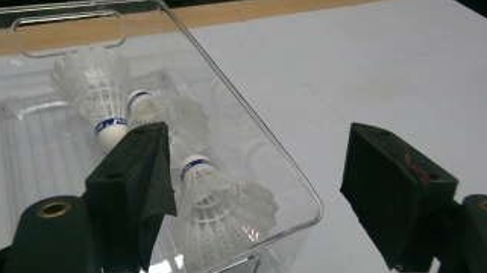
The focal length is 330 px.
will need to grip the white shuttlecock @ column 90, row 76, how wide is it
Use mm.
65 millimetres or so.

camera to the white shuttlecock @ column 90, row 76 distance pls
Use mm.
I'd say 250 millimetres.

